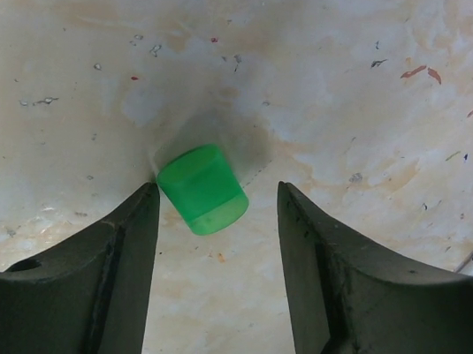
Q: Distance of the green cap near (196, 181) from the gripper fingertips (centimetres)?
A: 1.1 centimetres.
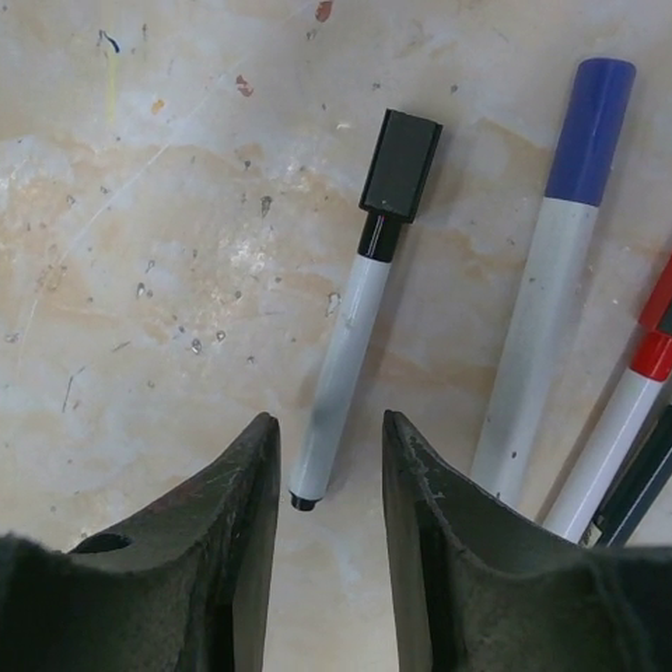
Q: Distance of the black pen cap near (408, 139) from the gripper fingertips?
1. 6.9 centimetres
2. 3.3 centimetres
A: 1.
